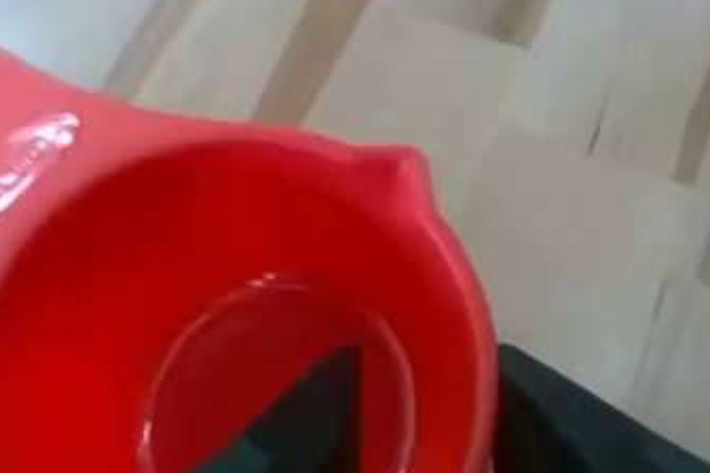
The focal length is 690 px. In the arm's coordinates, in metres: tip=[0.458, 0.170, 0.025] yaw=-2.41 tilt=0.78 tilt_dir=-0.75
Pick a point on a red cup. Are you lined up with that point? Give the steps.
Red cup: at (163, 252)
Going straight down, the gripper lands at: (431, 378)
Gap right in the image ≈ -0.044 m
Gap up in the image ≈ 0.022 m
Image right, in the arm's axes = (cos(yaw), sin(yaw)) = (cos(-2.41), sin(-2.41)) = (-0.744, -0.668)
Image up, in the arm's axes = (-sin(yaw), cos(yaw)) = (0.668, -0.744)
Move = gap right × image right + gap up × image up = -0.044 × (-0.744, -0.668) + 0.022 × (0.668, -0.744) = (0.047, 0.013) m
Goal = tip + move = (0.458, 0.170) + (0.047, 0.013) = (0.505, 0.183) m
Length of the move = √(0.047² + 0.013²) = 0.049 m
Lined up (within 0.02 m)? 0.049 ≥ 0.02, so no
